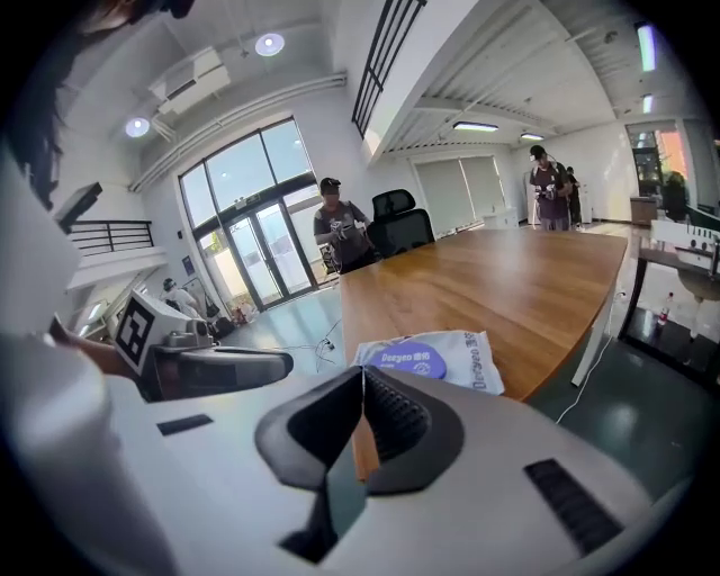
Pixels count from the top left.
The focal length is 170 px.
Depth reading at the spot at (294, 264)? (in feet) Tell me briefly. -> Maybe 13.6 feet.
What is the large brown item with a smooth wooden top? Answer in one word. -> Table
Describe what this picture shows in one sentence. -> A fisheye view over a gripper's dark jaws shows a wooden table with a white and purple pack on it, in a bright, high-ceilinged room with people in dark caps standing in the background.
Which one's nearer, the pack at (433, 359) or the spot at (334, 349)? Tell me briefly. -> Looks like the pack at (433, 359).
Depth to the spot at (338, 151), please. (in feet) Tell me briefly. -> I'd say 10.9 feet.
